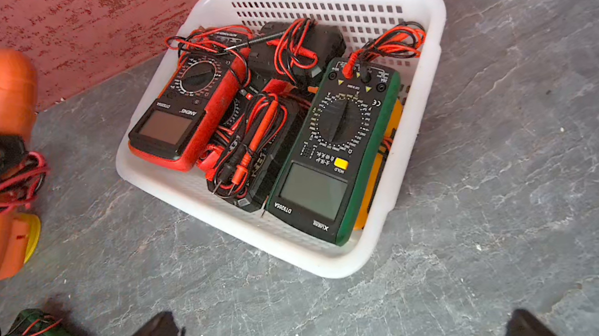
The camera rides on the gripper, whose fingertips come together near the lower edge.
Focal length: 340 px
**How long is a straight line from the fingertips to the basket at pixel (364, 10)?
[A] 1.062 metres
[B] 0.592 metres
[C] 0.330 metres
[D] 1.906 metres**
[C] 0.330 metres

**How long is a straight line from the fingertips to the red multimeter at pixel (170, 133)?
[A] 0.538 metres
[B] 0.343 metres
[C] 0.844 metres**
[B] 0.343 metres

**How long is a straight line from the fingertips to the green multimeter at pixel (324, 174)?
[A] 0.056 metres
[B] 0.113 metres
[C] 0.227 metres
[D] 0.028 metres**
[C] 0.227 metres

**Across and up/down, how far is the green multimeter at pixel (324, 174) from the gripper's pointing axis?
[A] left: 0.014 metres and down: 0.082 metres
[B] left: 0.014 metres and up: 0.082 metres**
[A] left: 0.014 metres and down: 0.082 metres

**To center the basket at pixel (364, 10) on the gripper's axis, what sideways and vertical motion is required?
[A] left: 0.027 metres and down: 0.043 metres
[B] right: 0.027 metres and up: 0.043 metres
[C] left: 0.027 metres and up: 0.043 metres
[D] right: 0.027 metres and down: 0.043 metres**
[B] right: 0.027 metres and up: 0.043 metres

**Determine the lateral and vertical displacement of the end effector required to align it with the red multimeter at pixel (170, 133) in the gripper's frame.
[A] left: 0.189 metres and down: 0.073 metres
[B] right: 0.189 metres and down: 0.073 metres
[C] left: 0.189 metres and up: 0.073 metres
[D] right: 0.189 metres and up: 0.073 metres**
[A] left: 0.189 metres and down: 0.073 metres

